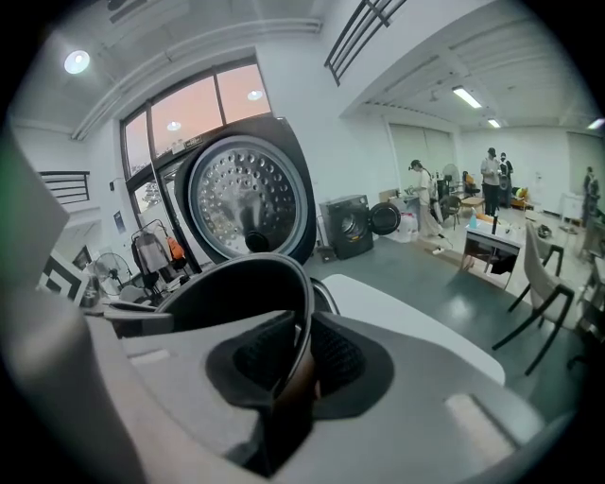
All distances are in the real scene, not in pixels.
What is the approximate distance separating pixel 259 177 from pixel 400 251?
221.7 centimetres

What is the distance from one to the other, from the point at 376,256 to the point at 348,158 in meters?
1.858

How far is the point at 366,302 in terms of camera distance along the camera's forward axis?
369 millimetres

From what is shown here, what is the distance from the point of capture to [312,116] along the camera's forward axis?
203.1 cm

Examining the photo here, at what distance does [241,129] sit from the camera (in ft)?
0.537

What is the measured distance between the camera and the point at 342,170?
7.950ft

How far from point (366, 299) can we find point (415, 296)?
124.5 centimetres

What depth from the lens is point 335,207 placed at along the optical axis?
180.5 cm

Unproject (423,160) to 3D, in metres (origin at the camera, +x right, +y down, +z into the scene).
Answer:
(3.159, -2.178, 2.763)

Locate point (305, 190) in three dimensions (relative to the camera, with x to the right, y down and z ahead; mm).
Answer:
(3, -74, 195)

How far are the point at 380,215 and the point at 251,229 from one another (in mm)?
1958

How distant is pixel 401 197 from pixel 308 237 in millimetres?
3243

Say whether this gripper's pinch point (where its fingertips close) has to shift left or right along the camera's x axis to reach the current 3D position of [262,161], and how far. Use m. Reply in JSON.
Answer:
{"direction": "left", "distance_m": 0.055}

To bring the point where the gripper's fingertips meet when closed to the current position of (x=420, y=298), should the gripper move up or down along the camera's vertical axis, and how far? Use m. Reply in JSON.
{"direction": "down", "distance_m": 0.484}

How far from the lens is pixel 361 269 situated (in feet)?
5.754

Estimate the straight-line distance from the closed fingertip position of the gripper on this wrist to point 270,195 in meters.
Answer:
0.174

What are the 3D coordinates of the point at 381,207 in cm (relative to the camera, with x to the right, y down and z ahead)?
(106.1, -48.5, 177.8)

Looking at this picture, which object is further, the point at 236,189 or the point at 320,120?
the point at 320,120

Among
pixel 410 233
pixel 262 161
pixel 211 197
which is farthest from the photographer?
pixel 410 233

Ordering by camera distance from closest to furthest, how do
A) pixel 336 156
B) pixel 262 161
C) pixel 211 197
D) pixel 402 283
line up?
1. pixel 262 161
2. pixel 211 197
3. pixel 402 283
4. pixel 336 156

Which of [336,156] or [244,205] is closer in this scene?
[244,205]

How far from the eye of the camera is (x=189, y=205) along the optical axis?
0.747 feet

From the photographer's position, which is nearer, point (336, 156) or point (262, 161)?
point (262, 161)

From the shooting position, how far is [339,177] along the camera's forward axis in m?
2.447

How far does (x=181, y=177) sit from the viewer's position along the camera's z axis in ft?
0.647

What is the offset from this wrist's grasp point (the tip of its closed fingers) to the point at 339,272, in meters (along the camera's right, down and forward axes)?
(0.481, 0.341, 1.717)

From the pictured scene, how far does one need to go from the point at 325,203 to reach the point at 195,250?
273.6cm
